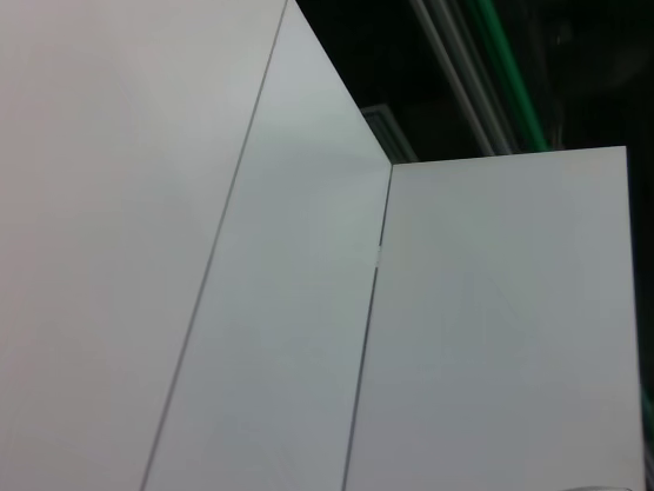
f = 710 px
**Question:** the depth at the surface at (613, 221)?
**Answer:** The camera sees the surface at (613, 221) at a depth of 1029 millimeters.

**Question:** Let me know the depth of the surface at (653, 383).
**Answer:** From the viewpoint of this photo, the surface at (653, 383) is 3100 millimeters away.

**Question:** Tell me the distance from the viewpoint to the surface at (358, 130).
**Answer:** The estimated depth of the surface at (358, 130) from the camera is 1094 millimeters.

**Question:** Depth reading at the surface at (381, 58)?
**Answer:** The camera is separated from the surface at (381, 58) by 2346 millimeters.

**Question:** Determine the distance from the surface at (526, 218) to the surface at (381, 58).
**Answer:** A straight line from the surface at (526, 218) to the surface at (381, 58) would be 1392 millimeters long.

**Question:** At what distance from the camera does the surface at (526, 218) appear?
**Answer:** The surface at (526, 218) lies at roughly 1081 millimeters from the camera.

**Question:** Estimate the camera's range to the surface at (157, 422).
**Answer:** The z-distance from the camera to the surface at (157, 422) is 652 millimeters.

